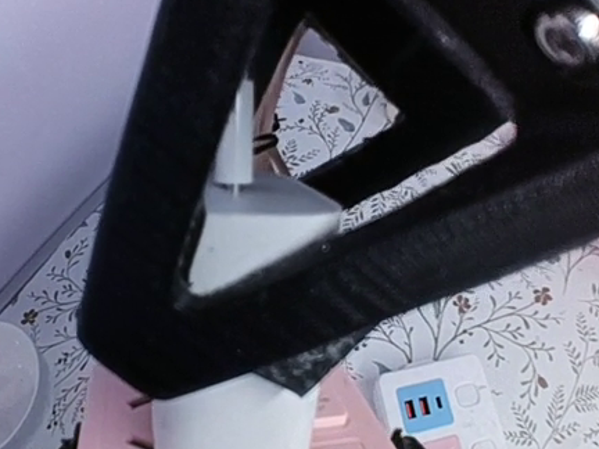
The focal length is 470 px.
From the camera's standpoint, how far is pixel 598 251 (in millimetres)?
394

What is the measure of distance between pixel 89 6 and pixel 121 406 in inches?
18.87

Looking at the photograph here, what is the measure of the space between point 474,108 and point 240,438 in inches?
3.25

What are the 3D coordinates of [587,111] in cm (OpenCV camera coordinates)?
(2.9, -1.1, 4.1)

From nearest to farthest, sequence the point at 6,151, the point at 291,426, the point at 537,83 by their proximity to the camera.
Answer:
the point at 537,83 → the point at 291,426 → the point at 6,151

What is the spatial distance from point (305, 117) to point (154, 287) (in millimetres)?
526

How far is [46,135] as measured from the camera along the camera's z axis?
440 millimetres

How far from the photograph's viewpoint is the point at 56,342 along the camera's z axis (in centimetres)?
37.9

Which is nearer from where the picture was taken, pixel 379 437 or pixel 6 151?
pixel 379 437

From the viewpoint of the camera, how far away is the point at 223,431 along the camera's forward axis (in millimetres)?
63

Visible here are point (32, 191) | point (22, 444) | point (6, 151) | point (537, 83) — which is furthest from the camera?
point (32, 191)

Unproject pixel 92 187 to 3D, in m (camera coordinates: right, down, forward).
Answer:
(-0.244, -0.044, 0.521)

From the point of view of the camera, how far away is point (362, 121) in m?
0.541

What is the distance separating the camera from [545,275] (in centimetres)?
38.6

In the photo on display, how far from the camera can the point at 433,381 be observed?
12.05 inches

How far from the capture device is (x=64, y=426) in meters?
0.326

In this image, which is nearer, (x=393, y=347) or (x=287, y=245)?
(x=287, y=245)

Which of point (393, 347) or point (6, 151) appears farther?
point (6, 151)

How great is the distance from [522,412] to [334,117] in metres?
0.379

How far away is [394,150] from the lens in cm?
10.2

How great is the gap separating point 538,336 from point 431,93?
326 mm

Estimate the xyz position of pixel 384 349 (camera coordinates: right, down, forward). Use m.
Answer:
(0.068, 0.097, 0.358)

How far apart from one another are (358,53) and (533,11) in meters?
0.058
